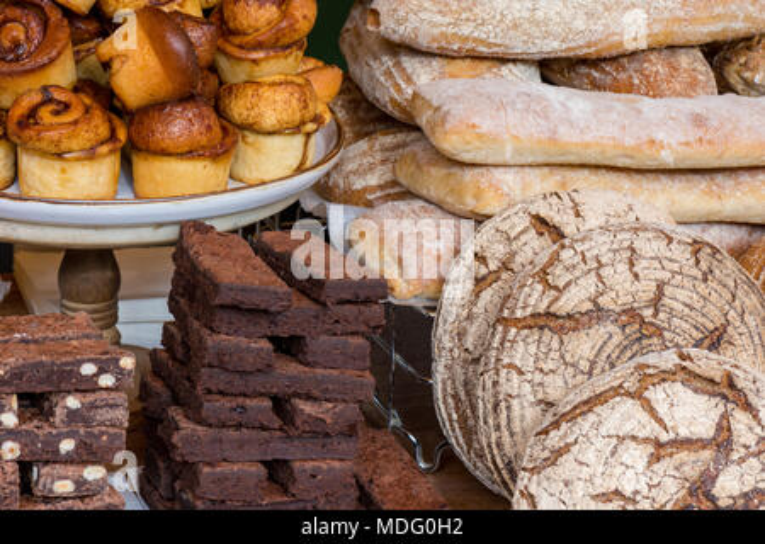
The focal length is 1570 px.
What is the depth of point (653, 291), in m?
1.083
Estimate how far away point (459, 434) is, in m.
1.137
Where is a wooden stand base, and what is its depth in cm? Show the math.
Location: (92, 288)
Edge pixels: (75, 250), (114, 342)
Size in pixels = √((114 − 75)² + (342 − 250)²) = 100 px
True size ≈ 7.8 cm
Depth = focal length × true size ÷ size in pixels = 1570 × 7.8 ÷ 100 = 122.5 cm
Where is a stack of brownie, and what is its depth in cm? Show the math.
Location: (260, 376)
Edge pixels: (230, 505), (288, 233)
Size in pixels = √((288 − 230)² + (505 − 233)²) = 278 px
True size ≈ 18.1 cm
Depth = focal length × true size ÷ size in pixels = 1570 × 18.1 ÷ 278 = 102.2 cm
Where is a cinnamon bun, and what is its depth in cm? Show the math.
Location: (65, 145)
Edge pixels: (19, 97), (114, 194)
Size in pixels = √((114 − 19)² + (194 − 97)²) = 136 px
True size ≈ 9.6 cm
Depth = focal length × true size ÷ size in pixels = 1570 × 9.6 ÷ 136 = 110.8 cm
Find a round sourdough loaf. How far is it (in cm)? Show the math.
Location: (490, 289)
Edge pixels: (436, 408), (572, 191)
Size in pixels = √((572 − 436)² + (408 − 191)²) = 256 px
True size ≈ 18.6 cm
Depth = focal length × true size ÷ size in pixels = 1570 × 18.6 ÷ 256 = 114.1 cm
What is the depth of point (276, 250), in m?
1.065
